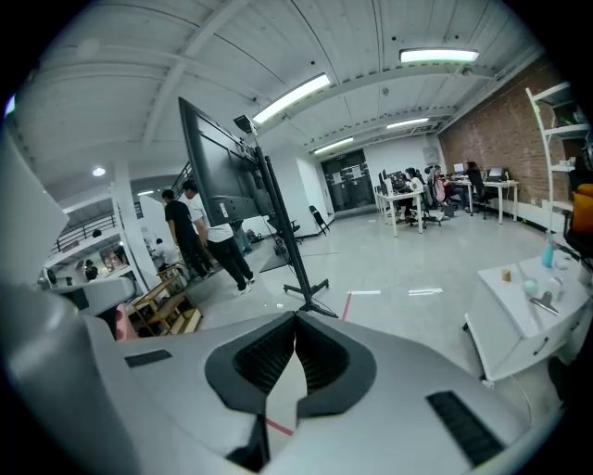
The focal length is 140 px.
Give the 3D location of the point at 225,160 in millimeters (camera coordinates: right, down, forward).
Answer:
(-390, -445, 656)

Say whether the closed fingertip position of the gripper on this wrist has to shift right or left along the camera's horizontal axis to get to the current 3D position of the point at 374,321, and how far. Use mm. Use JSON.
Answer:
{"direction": "right", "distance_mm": 640}

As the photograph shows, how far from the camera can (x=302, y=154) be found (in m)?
4.021

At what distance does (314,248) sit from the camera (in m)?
3.188

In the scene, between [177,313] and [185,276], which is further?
[185,276]

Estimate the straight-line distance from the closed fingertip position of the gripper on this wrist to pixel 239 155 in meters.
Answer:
1.060

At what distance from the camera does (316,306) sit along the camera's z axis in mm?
1176

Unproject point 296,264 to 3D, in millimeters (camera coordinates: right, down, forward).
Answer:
(2, 186, 1124)

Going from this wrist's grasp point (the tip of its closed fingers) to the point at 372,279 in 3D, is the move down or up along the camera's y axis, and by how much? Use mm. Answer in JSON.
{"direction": "down", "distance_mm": 385}

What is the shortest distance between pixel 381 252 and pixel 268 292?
71.74 inches

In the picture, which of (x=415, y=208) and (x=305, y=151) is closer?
(x=415, y=208)

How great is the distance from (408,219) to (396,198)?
84.2 centimetres

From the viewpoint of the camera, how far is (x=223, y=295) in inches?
83.83

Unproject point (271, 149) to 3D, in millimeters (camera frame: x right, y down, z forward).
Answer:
(-742, -2757, 3704)

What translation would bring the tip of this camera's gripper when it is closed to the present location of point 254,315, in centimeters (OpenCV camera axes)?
(-48.0, 79.5, 135.5)

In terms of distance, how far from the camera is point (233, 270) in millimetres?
1896

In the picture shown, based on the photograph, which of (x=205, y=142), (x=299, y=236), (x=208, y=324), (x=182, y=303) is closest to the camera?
(x=205, y=142)

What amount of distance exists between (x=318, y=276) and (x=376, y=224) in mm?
2625

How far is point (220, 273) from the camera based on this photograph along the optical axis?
2.528 metres

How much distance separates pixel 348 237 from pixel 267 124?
306.0 centimetres

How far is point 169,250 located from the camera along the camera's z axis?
2799 millimetres

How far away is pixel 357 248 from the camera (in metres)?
2.477

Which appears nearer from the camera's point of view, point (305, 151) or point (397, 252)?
point (397, 252)

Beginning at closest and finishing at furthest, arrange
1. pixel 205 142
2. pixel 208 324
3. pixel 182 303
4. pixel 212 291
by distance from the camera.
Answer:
pixel 205 142, pixel 208 324, pixel 182 303, pixel 212 291

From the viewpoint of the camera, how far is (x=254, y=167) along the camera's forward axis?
0.899 meters

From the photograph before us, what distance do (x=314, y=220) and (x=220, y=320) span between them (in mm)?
3374

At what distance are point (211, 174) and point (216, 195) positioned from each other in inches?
3.88
